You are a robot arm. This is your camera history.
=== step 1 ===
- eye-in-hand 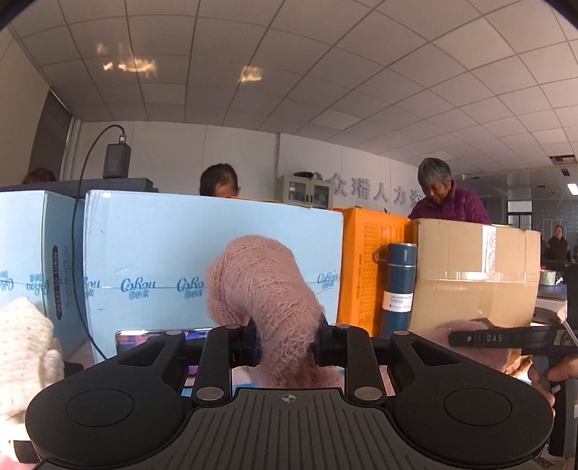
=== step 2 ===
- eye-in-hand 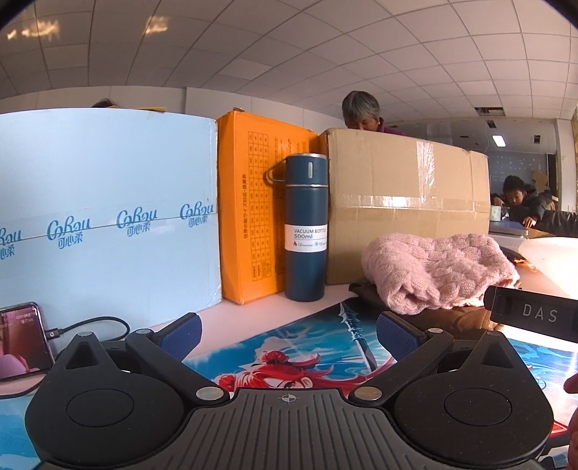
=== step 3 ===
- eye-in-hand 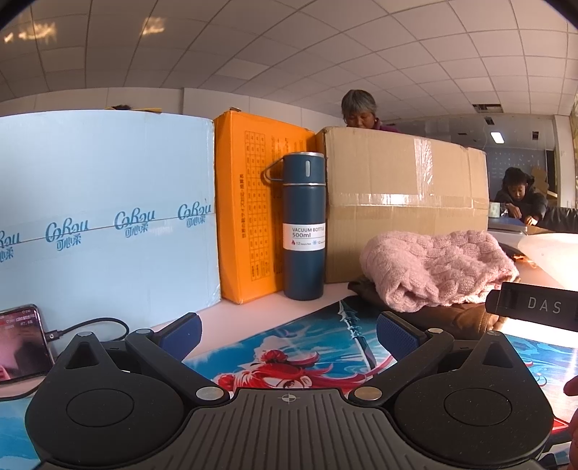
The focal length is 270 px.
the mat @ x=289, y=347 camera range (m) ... 0.3
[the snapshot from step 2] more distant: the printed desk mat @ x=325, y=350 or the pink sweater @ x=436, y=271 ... pink sweater
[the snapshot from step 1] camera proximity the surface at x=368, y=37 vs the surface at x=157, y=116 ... surface at x=368, y=37
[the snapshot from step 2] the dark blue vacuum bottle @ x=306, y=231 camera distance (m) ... 0.4
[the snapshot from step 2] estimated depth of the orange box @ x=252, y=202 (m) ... 0.4
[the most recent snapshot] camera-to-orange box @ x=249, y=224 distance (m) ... 0.4
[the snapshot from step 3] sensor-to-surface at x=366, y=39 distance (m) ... 2.2
